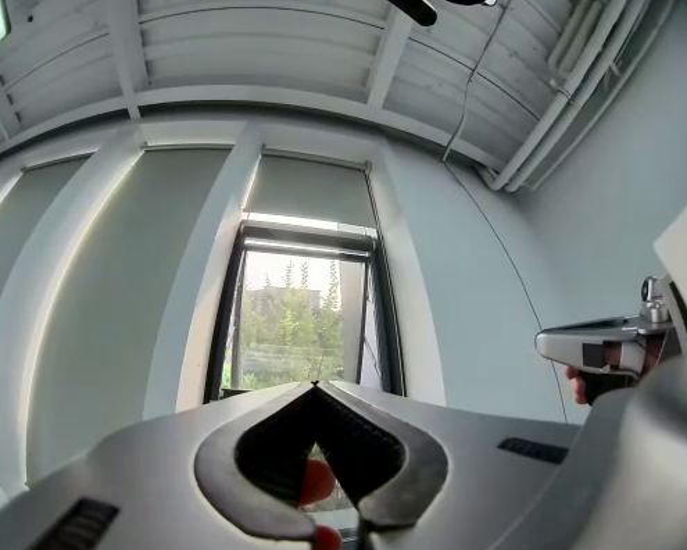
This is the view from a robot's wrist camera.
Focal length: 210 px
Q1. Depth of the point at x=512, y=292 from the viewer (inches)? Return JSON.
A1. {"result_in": 36.7}

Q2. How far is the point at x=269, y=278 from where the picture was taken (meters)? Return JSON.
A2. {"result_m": 1.044}

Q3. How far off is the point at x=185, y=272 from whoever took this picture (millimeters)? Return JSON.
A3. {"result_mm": 514}

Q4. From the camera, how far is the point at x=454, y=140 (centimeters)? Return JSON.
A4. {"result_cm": 133.3}

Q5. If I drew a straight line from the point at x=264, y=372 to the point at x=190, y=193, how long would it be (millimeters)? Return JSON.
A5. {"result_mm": 1033}

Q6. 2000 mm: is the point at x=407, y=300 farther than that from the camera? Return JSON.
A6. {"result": false}

